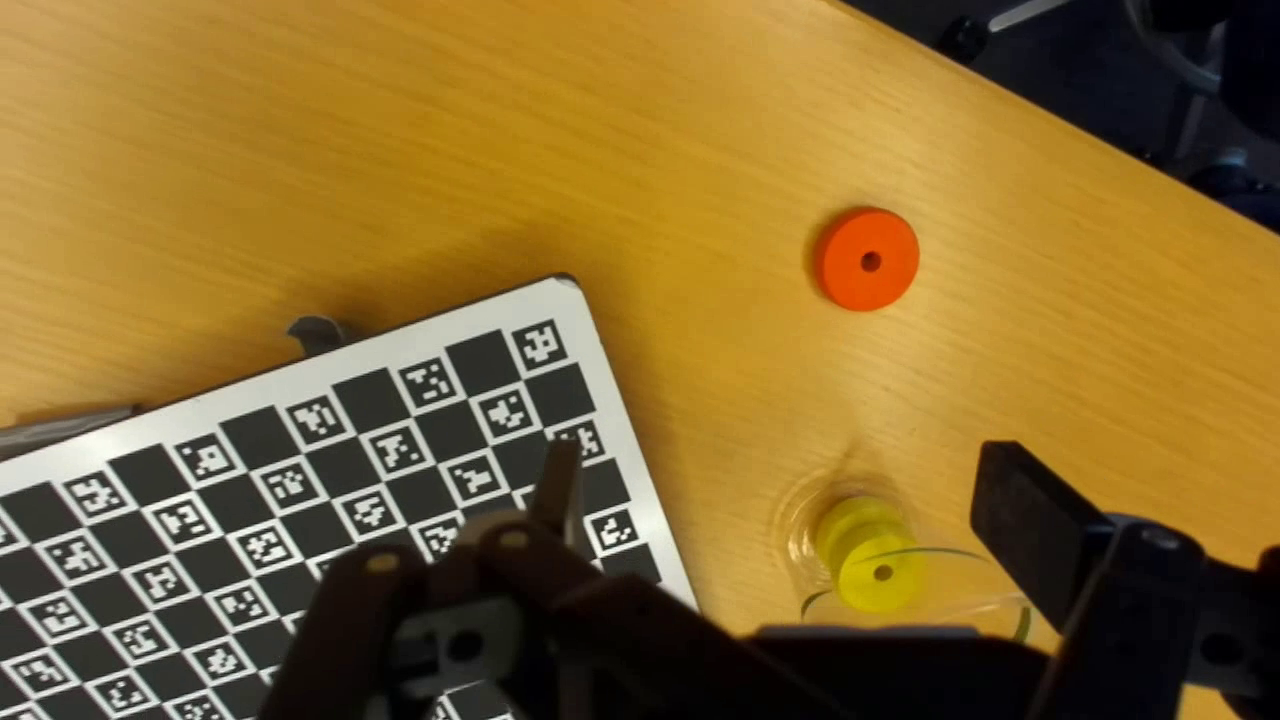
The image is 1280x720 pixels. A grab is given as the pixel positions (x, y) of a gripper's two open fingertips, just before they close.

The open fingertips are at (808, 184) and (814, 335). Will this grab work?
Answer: No

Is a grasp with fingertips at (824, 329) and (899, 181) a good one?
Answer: Yes

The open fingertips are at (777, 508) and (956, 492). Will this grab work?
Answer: No

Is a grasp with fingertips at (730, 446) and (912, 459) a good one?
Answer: No

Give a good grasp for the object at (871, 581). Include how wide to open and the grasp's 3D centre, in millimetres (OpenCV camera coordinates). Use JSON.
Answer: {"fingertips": [[801, 581], [922, 503]], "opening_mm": 59, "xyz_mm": [90, 73, 301]}

